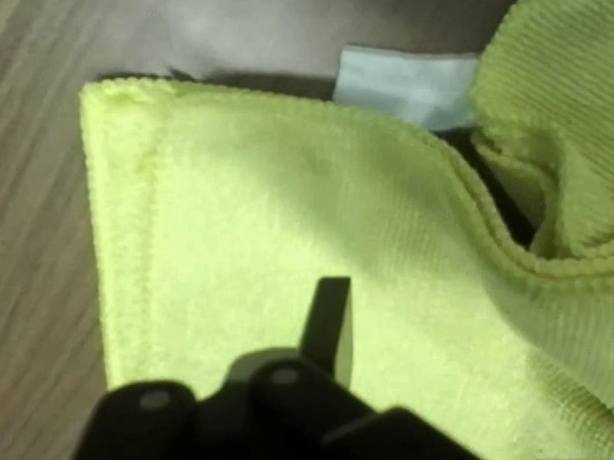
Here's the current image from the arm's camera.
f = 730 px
The difference in camera distance, the spot at 568,0 minus the spot at 118,434, is 49 mm.
The spot at 591,257 lies at roughly 156 mm from the camera.
As far as I can tell, the spot at 509,98 is 164 mm from the camera.
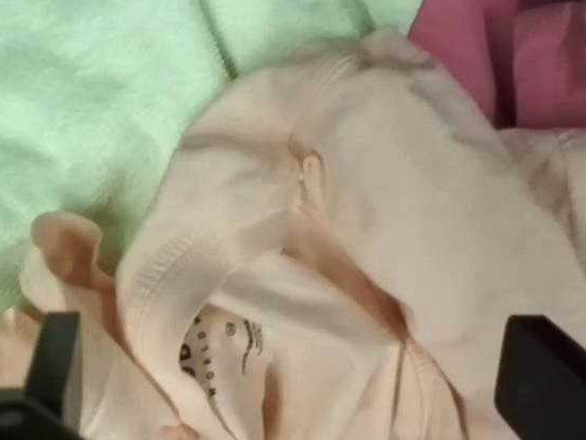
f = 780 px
The spot at 228,53 lies at roughly 287 mm from the camera.
As far as I can tell, the spot at 320,224 is 286 mm from the camera.
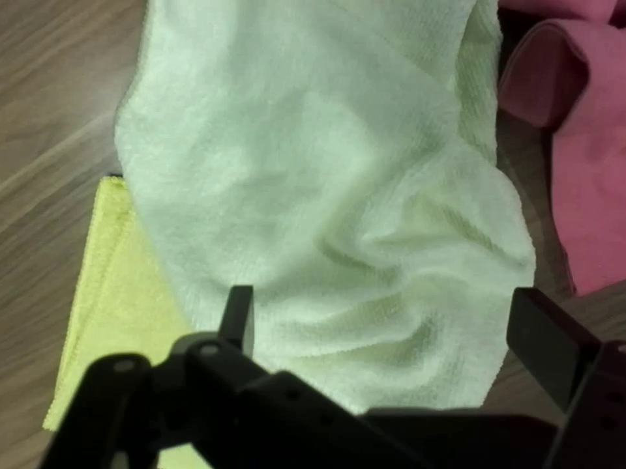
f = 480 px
The spot at 76,239 lies at roughly 260 mm from the camera.
As far as I can tell, the spot at 202,137 is 228 mm from the camera.
